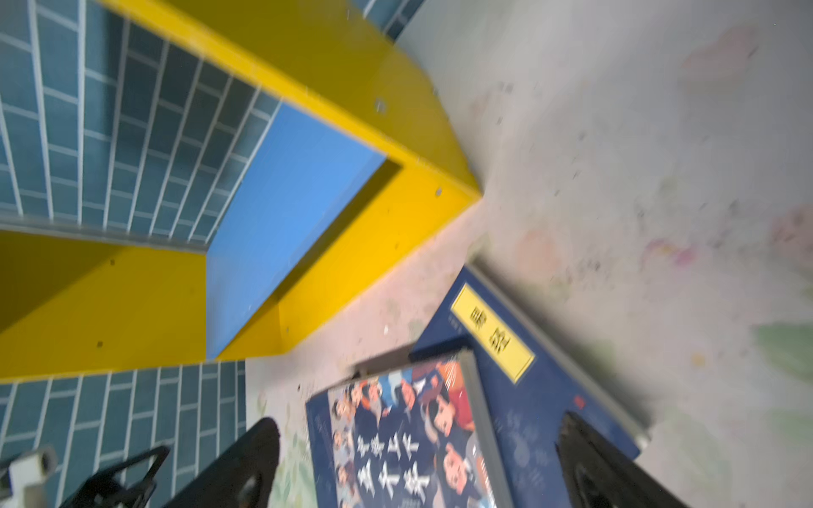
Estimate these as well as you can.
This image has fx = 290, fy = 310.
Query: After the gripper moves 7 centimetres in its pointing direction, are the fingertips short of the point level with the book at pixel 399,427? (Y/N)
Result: Y.
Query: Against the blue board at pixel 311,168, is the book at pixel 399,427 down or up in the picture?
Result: down
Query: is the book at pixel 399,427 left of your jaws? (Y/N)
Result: Y.
